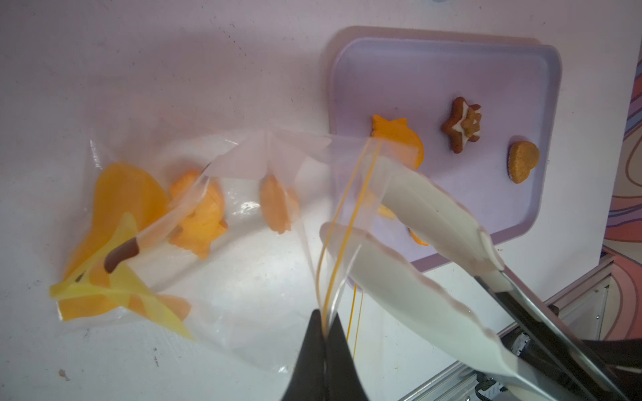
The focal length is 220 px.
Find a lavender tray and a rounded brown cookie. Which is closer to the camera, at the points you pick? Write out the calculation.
Lavender tray: at (393, 78), depth ≈ 21.0 cm
Rounded brown cookie: at (522, 152), depth ≈ 28.5 cm
Depths: 21.0 < 28.5
Answer: lavender tray
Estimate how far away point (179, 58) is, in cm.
15.0
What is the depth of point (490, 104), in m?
0.262
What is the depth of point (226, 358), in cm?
20.8
